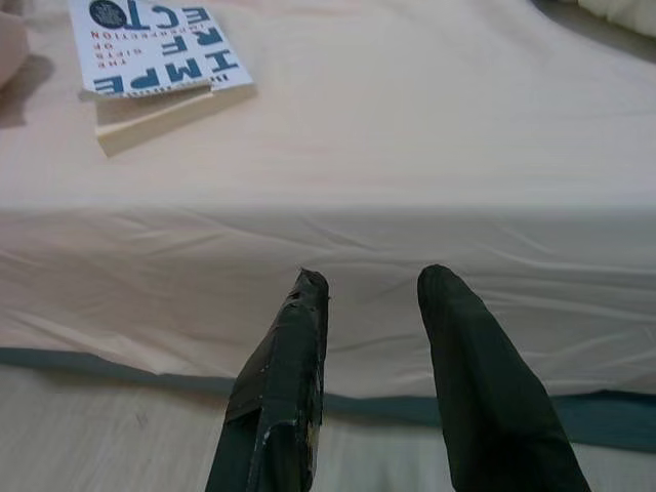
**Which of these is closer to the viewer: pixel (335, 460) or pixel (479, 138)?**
I'd say pixel (479, 138).

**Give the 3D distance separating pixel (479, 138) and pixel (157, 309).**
Somewhere around 302 mm.

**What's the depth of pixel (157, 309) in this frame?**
Roughly 378 mm from the viewpoint.

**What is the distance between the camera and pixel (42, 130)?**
That's 399 mm.

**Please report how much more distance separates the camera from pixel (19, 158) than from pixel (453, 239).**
Close to 118 mm.

